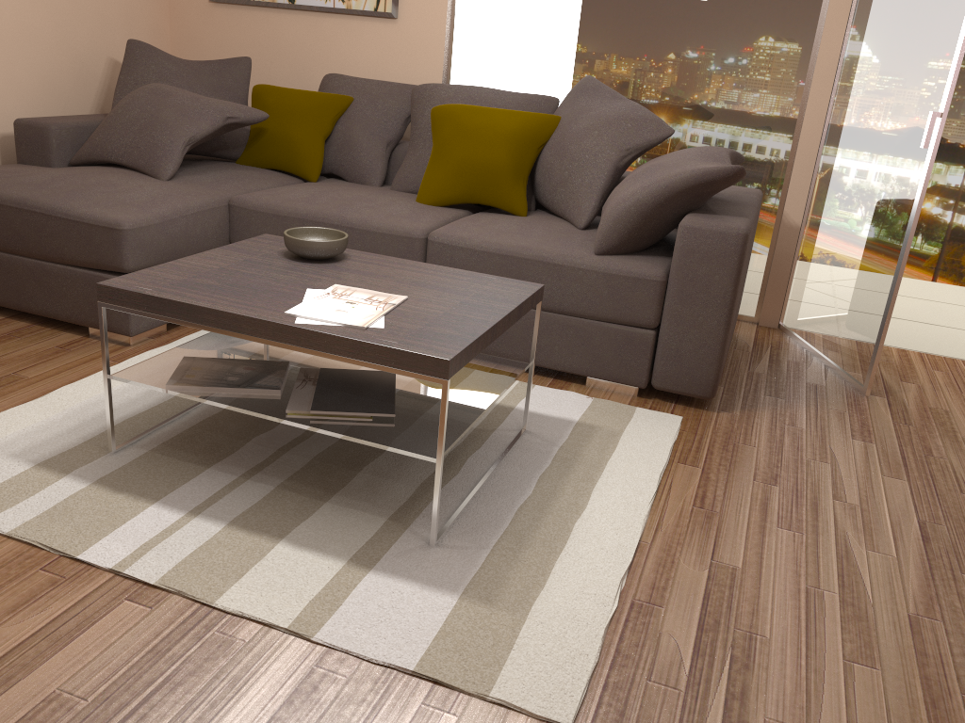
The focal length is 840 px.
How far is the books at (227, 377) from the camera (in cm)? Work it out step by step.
Opposite edges: (170, 375), (285, 381)
True size ≈ 35.6 cm
Apparent size = √((285 - 170)² + (381 - 375)²) = 115 px
Depth = focal length × true size / apparent size = 840 × 35.6 / 115 = 260.0 cm
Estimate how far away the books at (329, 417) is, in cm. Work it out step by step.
Opposite edges: (285, 416), (372, 419)
True size ≈ 26.4 cm
Apparent size = √((372 - 285)² + (419 - 416)²) = 87 px
Depth = focal length × true size / apparent size = 840 × 26.4 / 87 = 254.9 cm
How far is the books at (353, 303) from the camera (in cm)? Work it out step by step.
Opposite edges: (285, 312), (406, 297)
True size ≈ 35.4 cm
Apparent size = √((406 - 285)² + (312 - 297)²) = 122 px
Depth = focal length × true size / apparent size = 840 × 35.4 / 122 = 243.7 cm
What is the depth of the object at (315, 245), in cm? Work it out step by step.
Opposite edges: (283, 242), (347, 242)
True size ≈ 22.3 cm
Apparent size = 347 - 283 = 64 px
Depth = focal length × true size / apparent size = 840 × 22.3 / 64 = 292.7 cm
